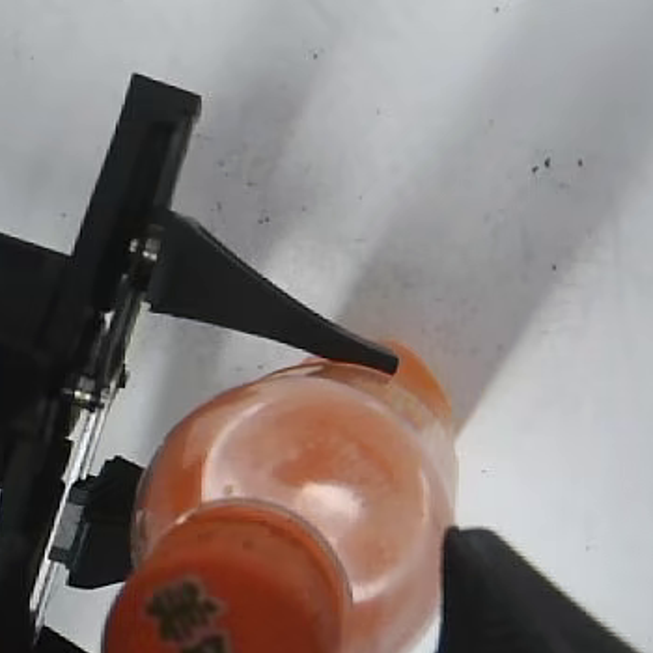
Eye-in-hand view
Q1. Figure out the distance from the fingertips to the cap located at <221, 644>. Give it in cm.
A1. 0.8 centimeters

